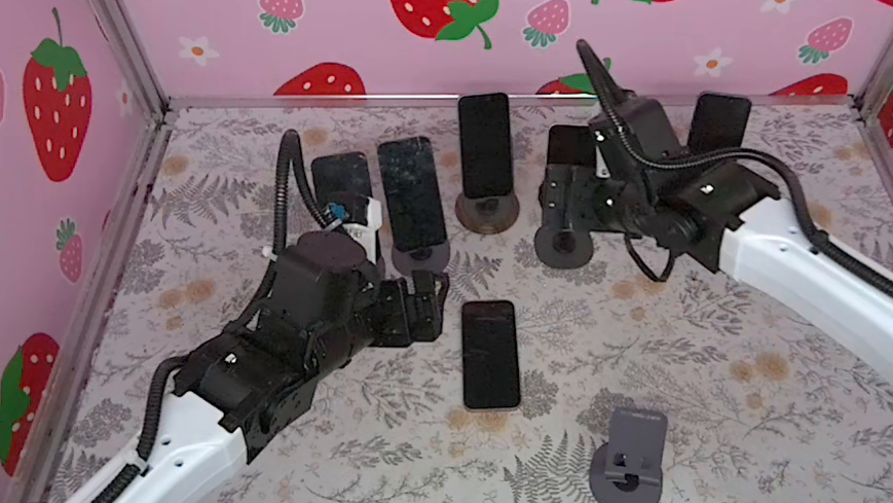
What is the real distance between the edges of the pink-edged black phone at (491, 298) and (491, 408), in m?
0.141
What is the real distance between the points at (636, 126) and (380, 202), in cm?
43.5
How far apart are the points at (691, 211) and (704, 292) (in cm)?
46.7
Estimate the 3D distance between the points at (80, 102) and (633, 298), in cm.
81.4
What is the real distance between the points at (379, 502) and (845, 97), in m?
0.991
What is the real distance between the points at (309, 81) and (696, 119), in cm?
63.3
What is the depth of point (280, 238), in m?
0.578
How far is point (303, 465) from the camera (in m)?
0.871
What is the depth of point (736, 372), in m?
0.938
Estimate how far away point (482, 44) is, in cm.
119.1
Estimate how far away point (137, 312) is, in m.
0.994
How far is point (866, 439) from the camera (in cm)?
88.5
